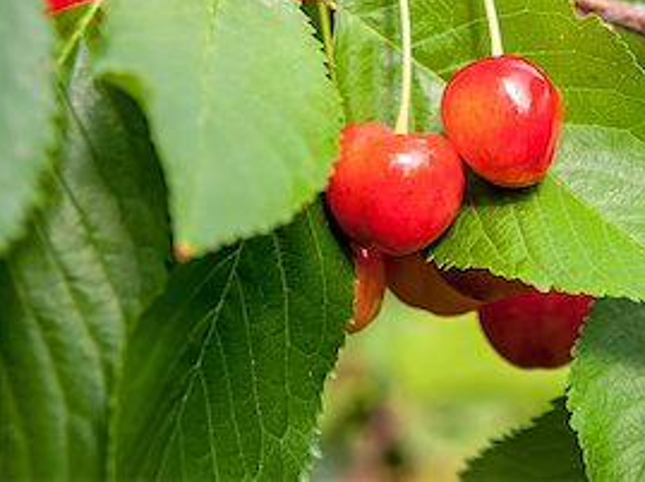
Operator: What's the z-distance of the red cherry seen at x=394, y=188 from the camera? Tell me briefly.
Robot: Estimated at 33.3cm.
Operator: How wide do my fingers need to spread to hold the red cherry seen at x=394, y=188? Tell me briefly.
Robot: Close to 2.0cm.
